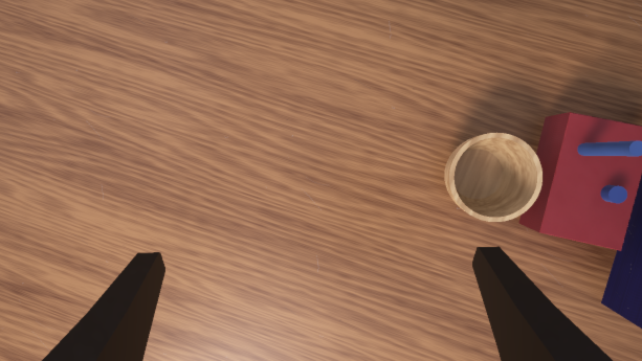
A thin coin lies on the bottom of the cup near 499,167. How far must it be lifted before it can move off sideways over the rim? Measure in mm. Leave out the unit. 39
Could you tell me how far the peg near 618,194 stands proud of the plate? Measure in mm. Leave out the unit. 8
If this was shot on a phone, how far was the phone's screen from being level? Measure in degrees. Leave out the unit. 7
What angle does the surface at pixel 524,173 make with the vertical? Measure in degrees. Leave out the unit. 6
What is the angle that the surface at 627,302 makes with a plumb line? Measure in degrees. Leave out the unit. 0
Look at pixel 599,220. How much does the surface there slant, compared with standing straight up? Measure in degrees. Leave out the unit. 90
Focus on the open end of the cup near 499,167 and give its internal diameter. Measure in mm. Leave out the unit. 46
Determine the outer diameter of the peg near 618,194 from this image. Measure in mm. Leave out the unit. 10
